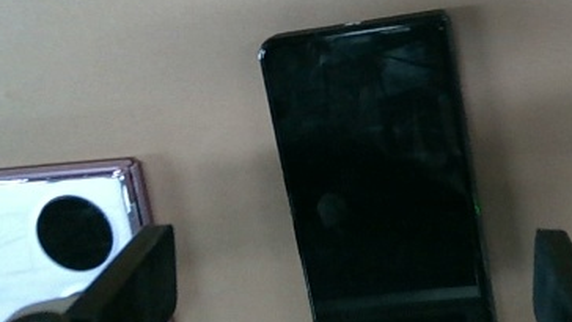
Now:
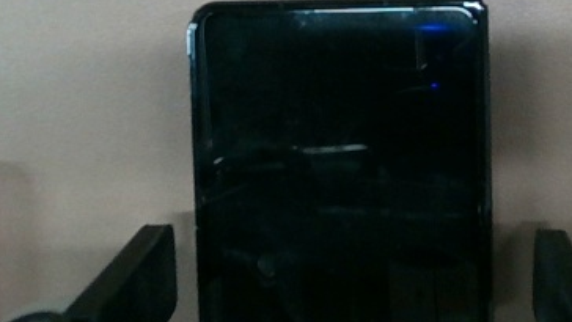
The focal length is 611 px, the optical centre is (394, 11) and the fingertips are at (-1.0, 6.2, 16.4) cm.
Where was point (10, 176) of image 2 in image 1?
[157, 162]
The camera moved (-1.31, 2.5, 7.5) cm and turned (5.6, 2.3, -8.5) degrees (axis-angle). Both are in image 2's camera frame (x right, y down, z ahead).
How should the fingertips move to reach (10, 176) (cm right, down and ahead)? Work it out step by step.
Same point in image 1: (157, 162)
Lens distortion: small
Corrected for the turn = (157, 162) rotated by (-5.6, -2.3, 8.5) degrees = (96, 189)
Shift in x = 96 - 10 = 86 px
Pixels from centre = 96 - 394 = -298 px
Depth = (focal length × move right - pixels from centre × move ahead) / shift = (611 × (-1.31) - (-298) × 7.5) / 86 = (-800.41 - (-2235)) / 86 = 1434.59 / 86 = 16.7 cm
Right of the camera = (x - centre x) × depth / focal length = (10 - 394) × 16.7 / 611 = -10.5 cm
Down from the camera = (y - centre y) × depth / focal length = (176 - 11) × 16.7 / 611 = 4.5 cm
Offset = (right, down, depth) - fingertips = (-10.5, 4.5, 16.7) - (-1.0, 6.2, 16.4) = (-9.5, -1.7, 0.3) cm
If I closed now, would that point be between the fingertips? no
